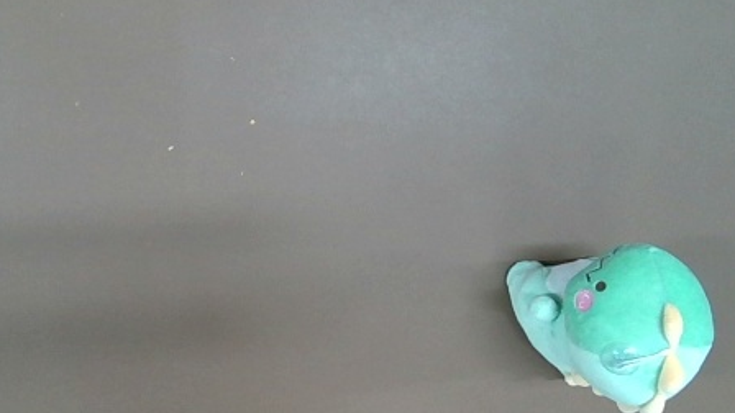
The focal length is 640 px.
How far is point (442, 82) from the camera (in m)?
0.593
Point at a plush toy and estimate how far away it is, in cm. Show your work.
Pixel: (619, 320)
Edges: (566, 263), (686, 384)
Size in pixels = √((686 − 566)² + (384 − 263)²) = 170 px
Real size ≈ 13.1 cm
Depth = focal length × real size / size in pixels = 640 × 13.1 / 170 = 49.3 cm
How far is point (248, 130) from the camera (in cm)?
60.5
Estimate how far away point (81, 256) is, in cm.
63.1
